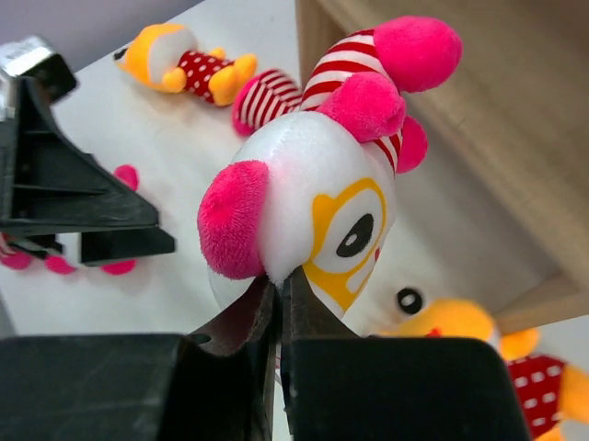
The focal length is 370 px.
> depth of point (358, 308)
Give it in m.
0.428 m
> For point (435, 218) and point (134, 114), whose distance to the camera is larger?
point (134, 114)
> I need to know: is point (489, 122) nearer the camera than point (462, 170) is? Reply YES or NO.
YES
> How far is point (524, 408) from where the picture was taken? Give it in m.
0.323 m
> Could you estimate how far point (270, 226) is from the camera? Give it in m.
0.114 m
